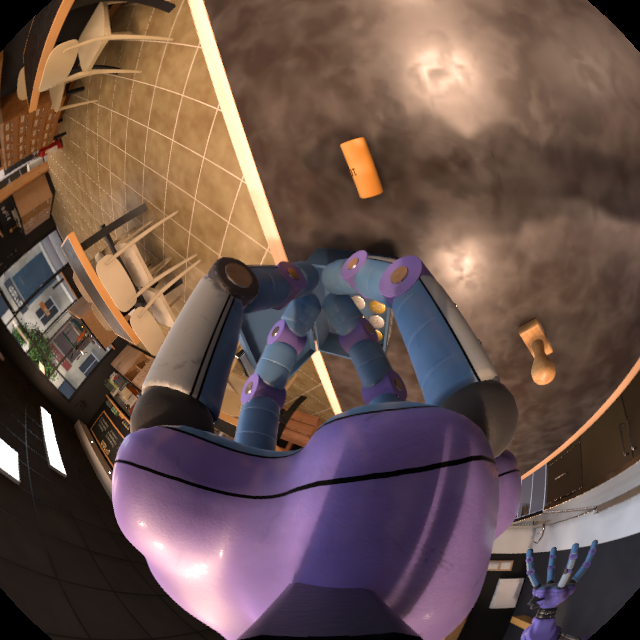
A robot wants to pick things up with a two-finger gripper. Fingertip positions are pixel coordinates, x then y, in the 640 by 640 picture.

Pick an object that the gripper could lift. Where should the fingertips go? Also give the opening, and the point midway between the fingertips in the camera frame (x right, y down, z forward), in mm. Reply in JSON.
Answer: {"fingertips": [[344, 171], [387, 161]], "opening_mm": 45, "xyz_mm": [44, -148, 209]}

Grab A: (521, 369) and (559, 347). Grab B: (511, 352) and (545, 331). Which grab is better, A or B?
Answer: A

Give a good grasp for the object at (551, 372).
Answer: [[523, 368], [559, 351]]

